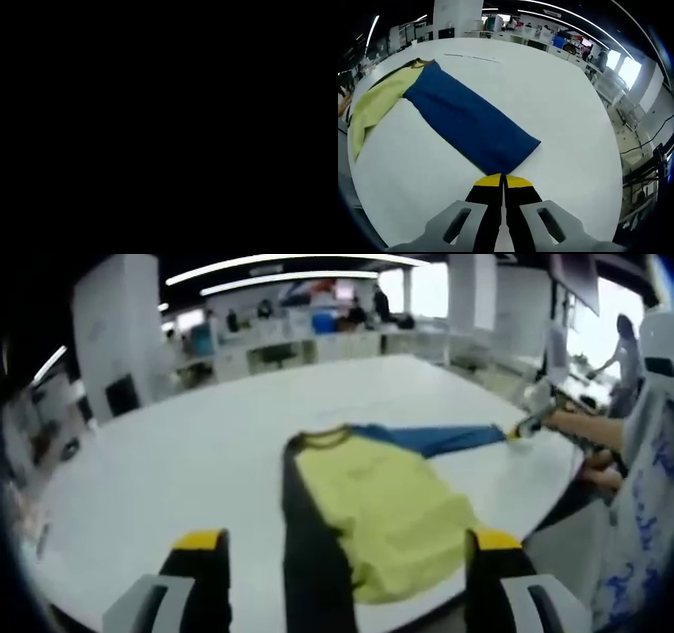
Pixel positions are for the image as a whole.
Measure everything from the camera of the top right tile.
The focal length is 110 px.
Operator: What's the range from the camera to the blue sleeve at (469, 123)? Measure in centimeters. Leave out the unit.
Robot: 16.4
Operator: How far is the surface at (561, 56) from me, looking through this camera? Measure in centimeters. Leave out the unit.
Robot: 155.6
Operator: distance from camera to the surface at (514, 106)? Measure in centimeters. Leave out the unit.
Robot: 20.5
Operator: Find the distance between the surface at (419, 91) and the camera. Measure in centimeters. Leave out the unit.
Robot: 20.1
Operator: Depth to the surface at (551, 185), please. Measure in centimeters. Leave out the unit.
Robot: 12.0
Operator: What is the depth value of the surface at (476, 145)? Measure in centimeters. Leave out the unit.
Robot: 14.3
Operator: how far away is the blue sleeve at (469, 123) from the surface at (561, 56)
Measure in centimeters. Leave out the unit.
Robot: 220.0
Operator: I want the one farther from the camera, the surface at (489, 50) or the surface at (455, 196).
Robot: surface at (489, 50)
